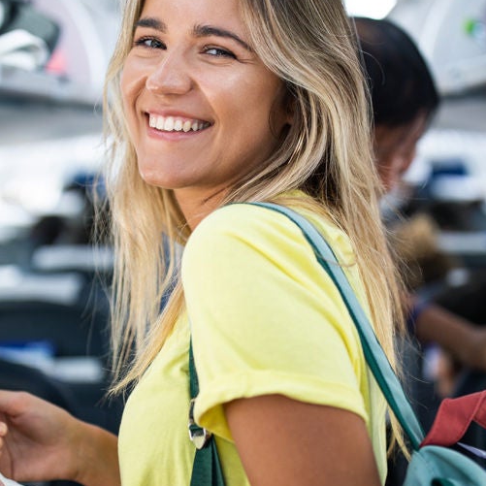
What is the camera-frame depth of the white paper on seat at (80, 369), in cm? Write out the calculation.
Edges: (48, 371), (105, 370)
Actual size across the line of sight ~ 25.6 cm
Size in pixels = sqrt((105 - 48)**2 + (371 - 370)**2) = 57 px
Focal length ~ 1040 px
Distance = focal length * actual size / size in pixels = 1040 * 25.6 / 57 = 467.1 cm
